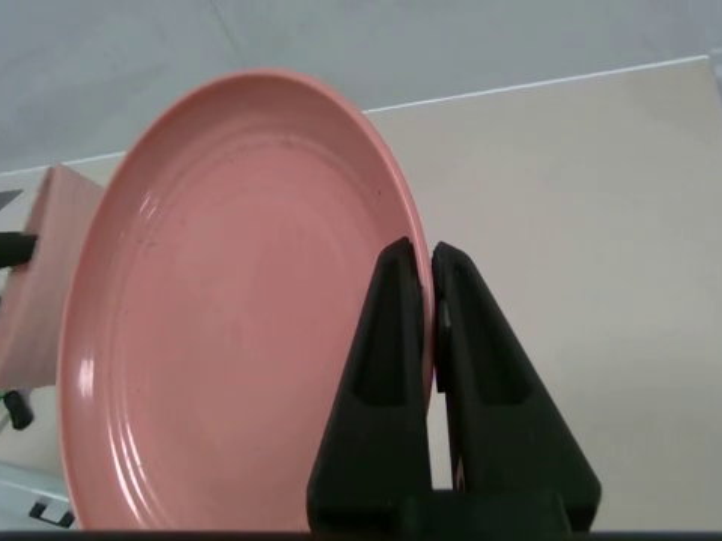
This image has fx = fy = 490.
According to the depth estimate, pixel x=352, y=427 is 74mm from the camera.
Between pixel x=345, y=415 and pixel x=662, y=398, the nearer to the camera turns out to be pixel x=345, y=415.
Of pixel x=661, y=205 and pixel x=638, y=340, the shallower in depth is pixel x=638, y=340.
